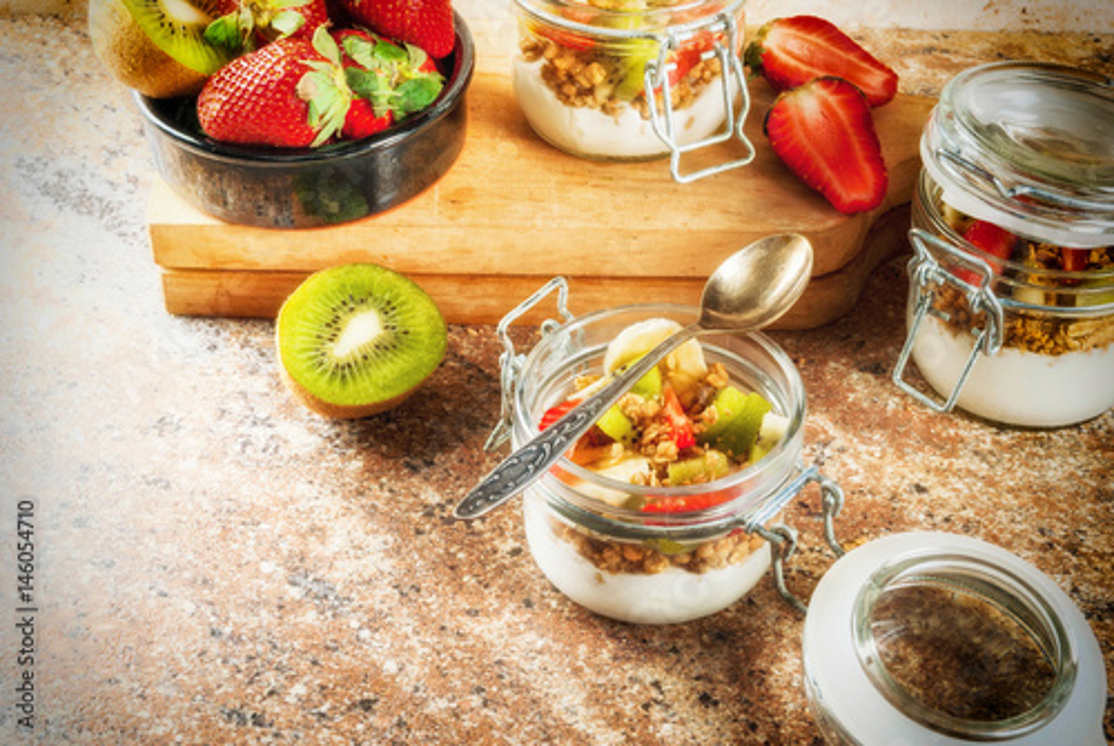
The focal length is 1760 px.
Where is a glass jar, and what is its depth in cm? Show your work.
Position in the image: (613, 515)
Opposite edges: (506, 319), (792, 600)
Apparent size = √((792 - 506)² + (600 - 319)²) = 401 px
Actual size ≈ 11.2 cm
Depth = focal length · actual size / apparent size = 1760 · 11.2 / 401 = 49.2 cm
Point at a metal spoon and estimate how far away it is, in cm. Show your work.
Position in the image: (722, 310)
Opposite edges: (460, 515), (807, 243)
Apparent size = √((807 - 460)² + (515 - 243)²) = 441 px
Actual size ≈ 13.2 cm
Depth = focal length · actual size / apparent size = 1760 · 13.2 / 441 = 52.7 cm
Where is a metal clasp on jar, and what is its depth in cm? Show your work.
Position in the image: (925, 306)
Opposite edges: (945, 241), (950, 410)
Apparent size = √((950 - 945)² + (410 - 241)²) = 169 px
Actual size ≈ 5.3 cm
Depth = focal length · actual size / apparent size = 1760 · 5.3 / 169 = 55.2 cm
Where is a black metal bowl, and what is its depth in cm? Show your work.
Position in the image: (310, 168)
Opposite edges: (168, 181), (462, 141)
Apparent size = √((462 - 168)² + (181 - 141)²) = 297 px
Actual size ≈ 9.7 cm
Depth = focal length · actual size / apparent size = 1760 · 9.7 / 297 = 57.5 cm
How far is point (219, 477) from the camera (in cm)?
54.8
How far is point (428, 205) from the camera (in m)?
0.592
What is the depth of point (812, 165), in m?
0.593
